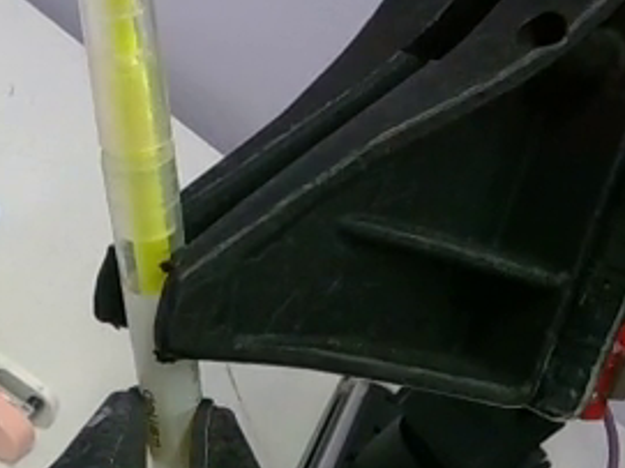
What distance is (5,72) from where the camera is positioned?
2.291 ft

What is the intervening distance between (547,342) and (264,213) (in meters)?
0.063

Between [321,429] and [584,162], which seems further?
[321,429]

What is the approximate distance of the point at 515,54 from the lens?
0.151 meters

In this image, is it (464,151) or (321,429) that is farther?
(321,429)

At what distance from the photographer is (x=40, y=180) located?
0.632 meters

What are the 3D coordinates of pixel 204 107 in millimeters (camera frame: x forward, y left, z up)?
(837, 101, 115)

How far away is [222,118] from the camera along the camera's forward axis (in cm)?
83.7

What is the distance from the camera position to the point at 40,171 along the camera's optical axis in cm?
64.0

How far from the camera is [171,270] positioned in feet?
0.421

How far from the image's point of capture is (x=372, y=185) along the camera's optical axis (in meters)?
0.147

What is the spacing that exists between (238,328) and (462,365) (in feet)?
0.165

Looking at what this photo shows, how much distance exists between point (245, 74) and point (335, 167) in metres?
0.689

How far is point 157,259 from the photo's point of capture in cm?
12.9

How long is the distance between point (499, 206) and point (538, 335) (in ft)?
0.080

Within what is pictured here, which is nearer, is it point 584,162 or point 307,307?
point 307,307

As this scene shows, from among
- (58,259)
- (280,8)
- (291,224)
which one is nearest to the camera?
(291,224)

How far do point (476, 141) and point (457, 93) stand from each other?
0.015 meters

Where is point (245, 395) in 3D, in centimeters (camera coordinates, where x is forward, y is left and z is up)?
(60.4, 4.6, -10.9)

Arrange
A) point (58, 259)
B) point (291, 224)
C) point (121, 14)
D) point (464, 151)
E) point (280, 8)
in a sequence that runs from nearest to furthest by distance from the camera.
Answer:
point (121, 14) < point (291, 224) < point (464, 151) < point (58, 259) < point (280, 8)

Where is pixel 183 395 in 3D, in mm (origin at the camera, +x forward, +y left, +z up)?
(136, 20, -25)

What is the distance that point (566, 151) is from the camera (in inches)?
6.61

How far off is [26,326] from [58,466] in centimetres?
44.7
